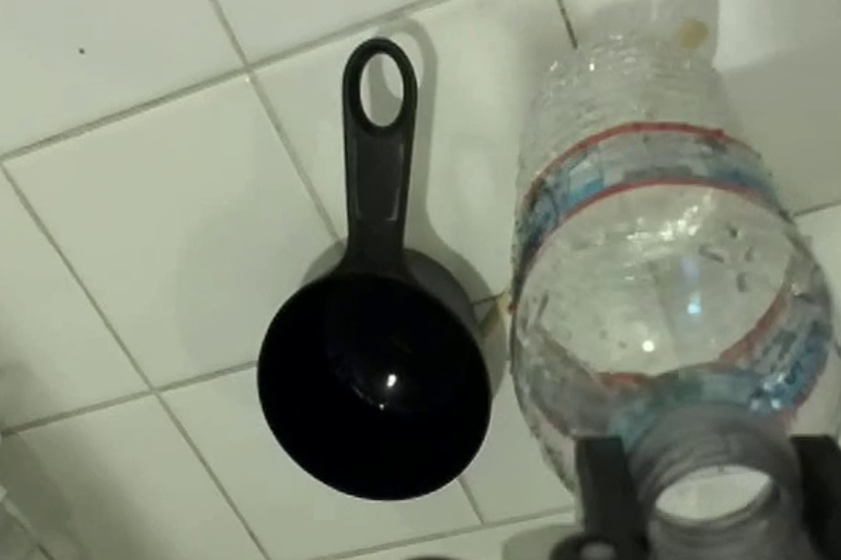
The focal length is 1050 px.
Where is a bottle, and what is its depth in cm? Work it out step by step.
Position in the image: (680, 341)
Edge pixels: (512, 318), (834, 306)
Apparent size = √((834 - 512)² + (318 - 306)²) = 322 px
Physical size ≈ 6.1 cm
Distance = focal length × physical size / apparent size = 1050 × 6.1 / 322 = 19.9 cm
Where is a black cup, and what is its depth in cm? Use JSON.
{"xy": [377, 391], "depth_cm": 43.1}
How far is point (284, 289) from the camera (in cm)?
42.0
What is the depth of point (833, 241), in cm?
38.6
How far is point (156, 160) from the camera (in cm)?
39.3
